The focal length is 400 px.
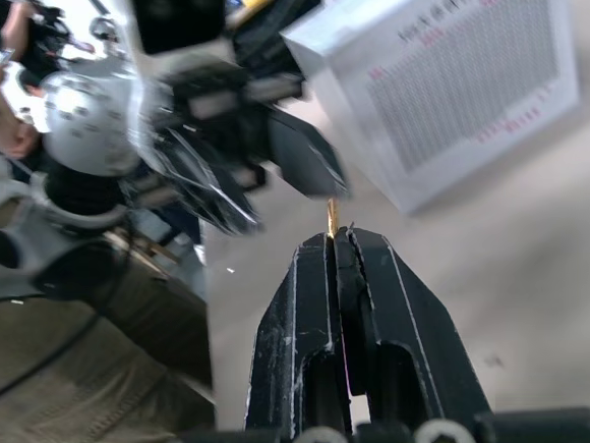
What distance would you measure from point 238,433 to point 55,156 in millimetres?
269

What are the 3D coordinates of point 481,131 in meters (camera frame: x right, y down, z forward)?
(0.132, -0.063, 0.284)

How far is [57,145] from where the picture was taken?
25.6 centimetres

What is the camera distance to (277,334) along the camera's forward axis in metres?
0.065

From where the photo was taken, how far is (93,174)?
0.897 ft

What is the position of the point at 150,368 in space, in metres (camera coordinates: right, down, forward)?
(-0.242, 0.245, 0.666)

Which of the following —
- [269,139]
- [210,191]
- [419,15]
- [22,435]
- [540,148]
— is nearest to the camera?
[210,191]

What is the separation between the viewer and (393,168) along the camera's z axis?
0.928 ft

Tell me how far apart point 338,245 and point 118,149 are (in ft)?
0.731

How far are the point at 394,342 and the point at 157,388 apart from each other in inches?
27.74

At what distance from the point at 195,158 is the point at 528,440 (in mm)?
135

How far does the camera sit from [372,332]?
6.4 cm

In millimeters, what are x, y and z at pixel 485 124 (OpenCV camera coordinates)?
(134, -68, 281)

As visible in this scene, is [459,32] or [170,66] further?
[459,32]

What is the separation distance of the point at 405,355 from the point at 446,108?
0.799ft

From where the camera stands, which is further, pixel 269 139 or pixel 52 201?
pixel 52 201

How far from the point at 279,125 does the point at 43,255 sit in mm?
225

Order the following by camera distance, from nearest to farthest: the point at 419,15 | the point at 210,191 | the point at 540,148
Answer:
the point at 210,191 < the point at 419,15 < the point at 540,148

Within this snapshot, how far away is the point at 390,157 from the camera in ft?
0.912

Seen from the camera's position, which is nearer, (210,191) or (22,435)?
(210,191)

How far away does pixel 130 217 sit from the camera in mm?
334

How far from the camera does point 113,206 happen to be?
12.19 inches

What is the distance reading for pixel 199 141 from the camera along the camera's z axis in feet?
0.531
